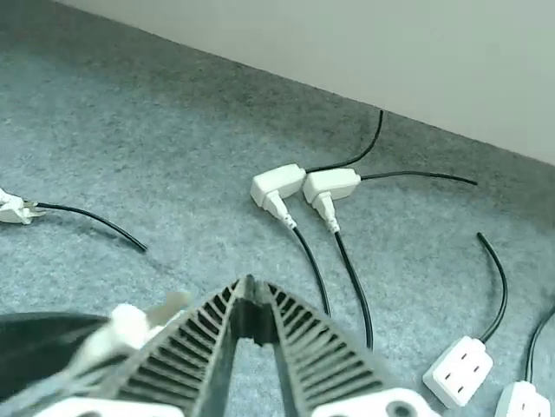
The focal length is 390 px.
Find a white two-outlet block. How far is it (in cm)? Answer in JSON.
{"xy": [457, 373], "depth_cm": 28.5}
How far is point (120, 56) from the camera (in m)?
0.461
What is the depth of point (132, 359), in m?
0.086
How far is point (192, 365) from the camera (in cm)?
8.5
